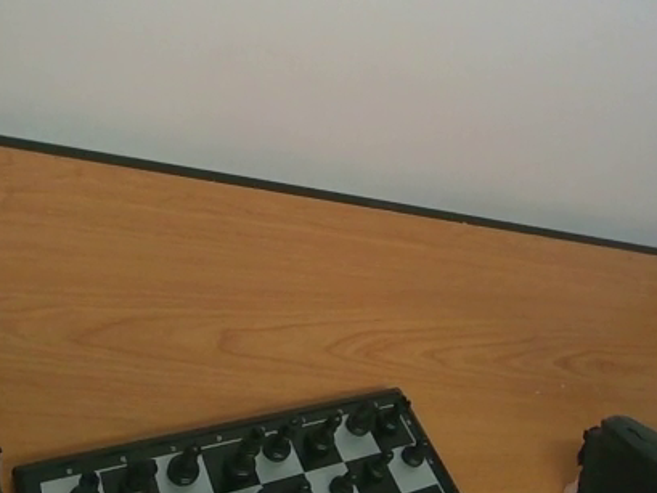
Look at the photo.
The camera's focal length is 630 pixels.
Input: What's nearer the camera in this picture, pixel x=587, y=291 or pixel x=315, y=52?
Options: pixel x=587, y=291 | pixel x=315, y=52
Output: pixel x=315, y=52
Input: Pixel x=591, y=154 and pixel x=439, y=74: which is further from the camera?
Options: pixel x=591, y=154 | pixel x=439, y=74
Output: pixel x=591, y=154
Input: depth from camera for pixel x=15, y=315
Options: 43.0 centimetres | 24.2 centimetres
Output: 43.0 centimetres
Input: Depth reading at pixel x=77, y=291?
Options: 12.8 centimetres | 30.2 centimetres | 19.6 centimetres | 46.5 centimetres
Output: 46.5 centimetres
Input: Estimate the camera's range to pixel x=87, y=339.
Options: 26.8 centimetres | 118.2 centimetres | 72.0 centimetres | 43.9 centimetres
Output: 43.9 centimetres
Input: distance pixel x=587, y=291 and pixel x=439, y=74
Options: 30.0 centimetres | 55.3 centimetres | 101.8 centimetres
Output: 30.0 centimetres
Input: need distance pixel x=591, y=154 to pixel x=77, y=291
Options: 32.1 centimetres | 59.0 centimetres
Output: 59.0 centimetres
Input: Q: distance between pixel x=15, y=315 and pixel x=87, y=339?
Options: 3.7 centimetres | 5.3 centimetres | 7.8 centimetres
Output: 5.3 centimetres
